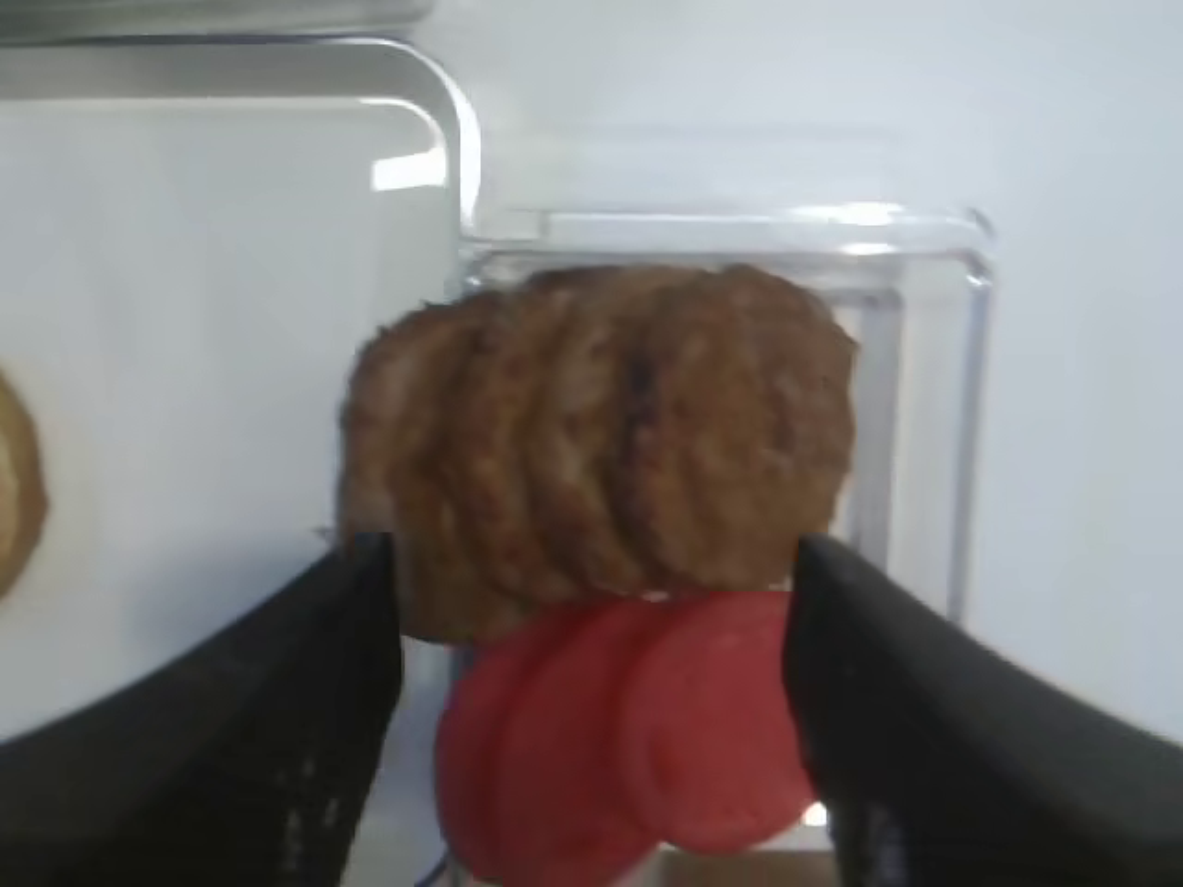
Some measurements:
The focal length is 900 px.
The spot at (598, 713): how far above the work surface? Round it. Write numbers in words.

Five centimetres.

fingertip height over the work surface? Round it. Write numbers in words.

Sixteen centimetres.

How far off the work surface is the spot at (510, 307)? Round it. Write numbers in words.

Six centimetres.

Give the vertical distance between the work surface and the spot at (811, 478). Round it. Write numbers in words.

Three centimetres.

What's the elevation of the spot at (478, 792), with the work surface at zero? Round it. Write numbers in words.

Six centimetres.

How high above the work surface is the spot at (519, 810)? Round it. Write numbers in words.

Six centimetres.

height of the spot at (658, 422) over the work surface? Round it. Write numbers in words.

Seven centimetres.

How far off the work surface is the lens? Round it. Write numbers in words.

Twenty-eight centimetres.

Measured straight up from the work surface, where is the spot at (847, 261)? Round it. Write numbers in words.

Zero centimetres.

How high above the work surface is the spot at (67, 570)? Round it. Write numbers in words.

Zero centimetres.

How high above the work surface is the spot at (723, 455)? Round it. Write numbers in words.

Six centimetres.

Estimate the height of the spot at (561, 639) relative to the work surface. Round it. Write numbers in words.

Four centimetres.

